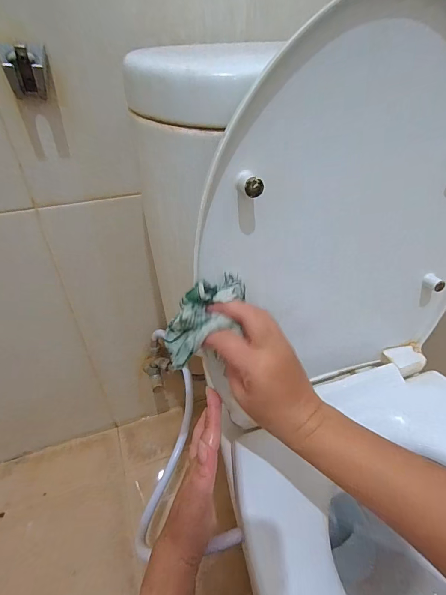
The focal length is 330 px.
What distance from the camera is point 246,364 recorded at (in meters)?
0.271

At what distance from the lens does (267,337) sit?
28.0 centimetres

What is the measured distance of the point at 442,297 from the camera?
442 millimetres

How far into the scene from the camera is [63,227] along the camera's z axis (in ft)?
1.548

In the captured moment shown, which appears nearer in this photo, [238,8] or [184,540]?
[184,540]

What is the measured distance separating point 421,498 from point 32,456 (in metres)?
0.793

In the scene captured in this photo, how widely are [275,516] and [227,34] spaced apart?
1.780 ft

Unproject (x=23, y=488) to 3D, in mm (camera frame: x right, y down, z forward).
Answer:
(-423, 405, 711)

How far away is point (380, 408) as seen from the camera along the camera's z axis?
43.3 centimetres

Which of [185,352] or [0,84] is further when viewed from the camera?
[0,84]

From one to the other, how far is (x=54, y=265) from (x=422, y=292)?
523 mm

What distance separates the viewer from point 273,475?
14.16 inches

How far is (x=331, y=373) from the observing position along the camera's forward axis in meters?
0.463

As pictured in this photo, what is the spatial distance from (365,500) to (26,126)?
1.657 feet

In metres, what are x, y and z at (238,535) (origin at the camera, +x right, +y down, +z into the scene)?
(0.015, 0.239, 0.338)

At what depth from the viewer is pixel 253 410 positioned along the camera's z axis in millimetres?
283

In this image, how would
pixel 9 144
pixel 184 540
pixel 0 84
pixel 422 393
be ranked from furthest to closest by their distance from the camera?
pixel 422 393
pixel 9 144
pixel 0 84
pixel 184 540

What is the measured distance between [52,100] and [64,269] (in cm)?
22.9

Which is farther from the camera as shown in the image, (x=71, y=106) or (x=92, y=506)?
(x=92, y=506)

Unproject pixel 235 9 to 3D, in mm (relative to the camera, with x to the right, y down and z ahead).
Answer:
(15, -341, 388)

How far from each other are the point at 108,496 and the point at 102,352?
32.4cm

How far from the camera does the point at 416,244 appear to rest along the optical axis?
403mm

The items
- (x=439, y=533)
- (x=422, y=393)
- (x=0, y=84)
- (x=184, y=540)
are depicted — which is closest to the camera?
(x=439, y=533)
